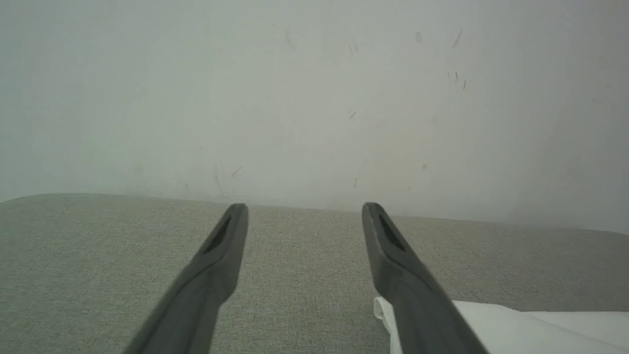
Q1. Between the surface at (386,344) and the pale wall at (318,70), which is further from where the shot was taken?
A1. The pale wall at (318,70)

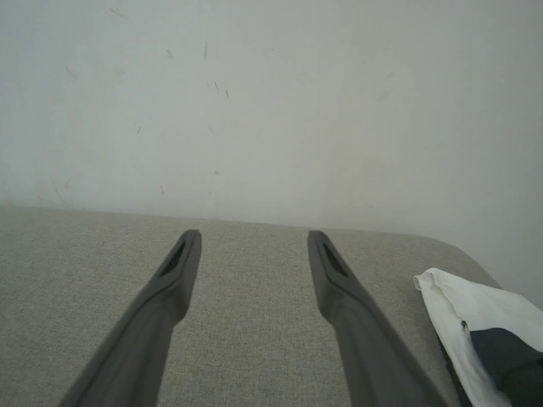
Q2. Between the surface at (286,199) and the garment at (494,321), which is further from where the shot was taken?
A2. The surface at (286,199)

